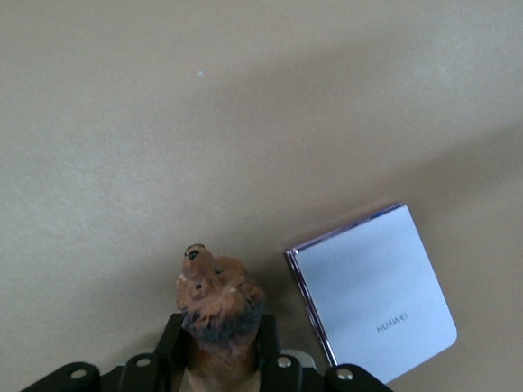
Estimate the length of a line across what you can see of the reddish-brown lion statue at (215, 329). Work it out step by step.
Actual size ≈ 2.9 cm
Edges: (184, 329), (258, 329)
Size in pixels = 258 − 184 = 74 px
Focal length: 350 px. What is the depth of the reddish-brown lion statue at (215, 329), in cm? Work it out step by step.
Distance from the camera = focal length × actual size / size in pixels = 350 × 2.9 / 74 = 13.7 cm
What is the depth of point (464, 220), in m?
0.21
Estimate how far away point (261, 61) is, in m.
0.20
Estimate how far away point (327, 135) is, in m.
0.20
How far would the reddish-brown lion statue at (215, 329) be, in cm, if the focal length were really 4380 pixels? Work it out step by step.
Distance from the camera = focal length × actual size / size in pixels = 4380 × 2.9 / 74 = 171.6 cm
